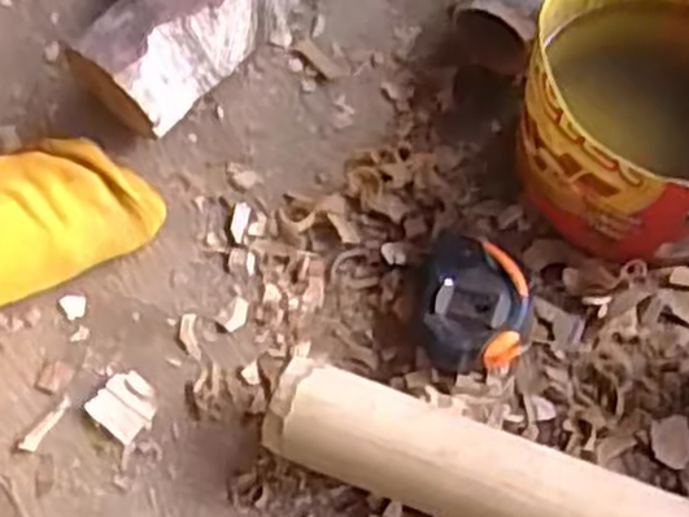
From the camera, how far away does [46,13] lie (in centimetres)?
61.1

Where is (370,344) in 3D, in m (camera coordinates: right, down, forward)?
(0.014, 0.046, 0.515)

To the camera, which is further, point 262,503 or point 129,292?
point 129,292

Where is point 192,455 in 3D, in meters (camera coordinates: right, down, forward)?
(-0.078, 0.102, 0.502)

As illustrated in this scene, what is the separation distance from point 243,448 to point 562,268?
0.197 m

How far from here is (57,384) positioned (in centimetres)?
51.9

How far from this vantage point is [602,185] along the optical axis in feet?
1.530

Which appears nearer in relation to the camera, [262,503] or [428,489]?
[428,489]

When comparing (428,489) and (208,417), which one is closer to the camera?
(428,489)

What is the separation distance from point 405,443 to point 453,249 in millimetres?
113

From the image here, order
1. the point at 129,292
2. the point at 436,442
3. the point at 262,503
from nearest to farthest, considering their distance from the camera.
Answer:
1. the point at 436,442
2. the point at 262,503
3. the point at 129,292

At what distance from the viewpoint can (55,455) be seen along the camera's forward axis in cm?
50.1

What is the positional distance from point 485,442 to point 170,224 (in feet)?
0.740

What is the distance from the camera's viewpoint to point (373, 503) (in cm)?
47.9

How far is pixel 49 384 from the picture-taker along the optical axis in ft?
1.704

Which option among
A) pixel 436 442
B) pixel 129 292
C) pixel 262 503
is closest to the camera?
pixel 436 442

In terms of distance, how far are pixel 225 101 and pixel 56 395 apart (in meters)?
0.197

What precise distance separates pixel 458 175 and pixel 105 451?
0.244m

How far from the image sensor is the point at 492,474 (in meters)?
0.431

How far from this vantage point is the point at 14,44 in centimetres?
60.5

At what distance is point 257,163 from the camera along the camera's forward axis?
567mm

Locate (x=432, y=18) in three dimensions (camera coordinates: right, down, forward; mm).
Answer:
(56, -151, 593)

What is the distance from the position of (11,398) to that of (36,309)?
0.163ft
